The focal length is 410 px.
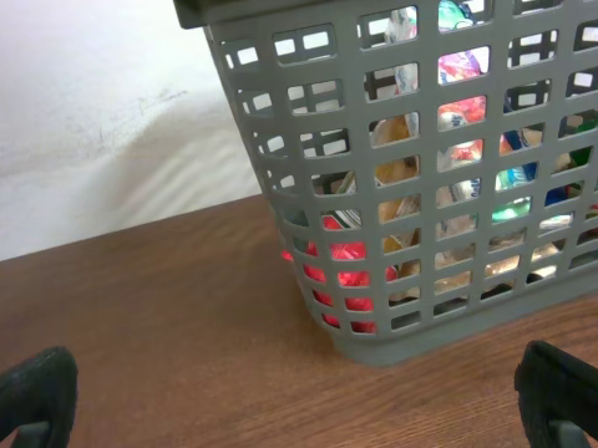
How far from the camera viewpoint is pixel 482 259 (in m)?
0.256

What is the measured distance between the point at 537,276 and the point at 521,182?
0.093 metres

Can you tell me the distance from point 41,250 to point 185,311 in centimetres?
33.1

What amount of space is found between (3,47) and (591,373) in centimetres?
63.0

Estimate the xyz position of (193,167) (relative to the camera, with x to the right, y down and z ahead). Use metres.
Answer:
(-0.153, -0.083, 0.599)

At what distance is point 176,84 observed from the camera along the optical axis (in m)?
0.544

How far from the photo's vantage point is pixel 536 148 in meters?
0.217

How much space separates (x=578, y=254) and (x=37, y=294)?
1.857ft

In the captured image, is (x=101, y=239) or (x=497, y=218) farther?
(x=101, y=239)

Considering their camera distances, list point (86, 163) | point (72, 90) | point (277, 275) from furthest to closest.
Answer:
point (86, 163) > point (72, 90) > point (277, 275)

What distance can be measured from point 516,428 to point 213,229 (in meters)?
0.421

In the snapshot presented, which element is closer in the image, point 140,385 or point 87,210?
point 140,385

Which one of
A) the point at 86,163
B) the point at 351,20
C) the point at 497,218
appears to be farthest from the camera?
the point at 86,163

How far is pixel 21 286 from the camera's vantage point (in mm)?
524

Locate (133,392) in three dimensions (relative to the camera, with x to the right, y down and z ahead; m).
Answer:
(-0.134, 0.137, 0.332)

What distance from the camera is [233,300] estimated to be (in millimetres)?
413

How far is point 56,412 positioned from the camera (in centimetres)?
8.9

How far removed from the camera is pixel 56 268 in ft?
1.803

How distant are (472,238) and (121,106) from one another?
1.589ft

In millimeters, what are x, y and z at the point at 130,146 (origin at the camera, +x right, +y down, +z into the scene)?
(-233, -108, 568)

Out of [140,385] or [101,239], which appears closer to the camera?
[140,385]

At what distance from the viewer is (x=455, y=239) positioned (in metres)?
0.238

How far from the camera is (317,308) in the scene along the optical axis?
287 millimetres
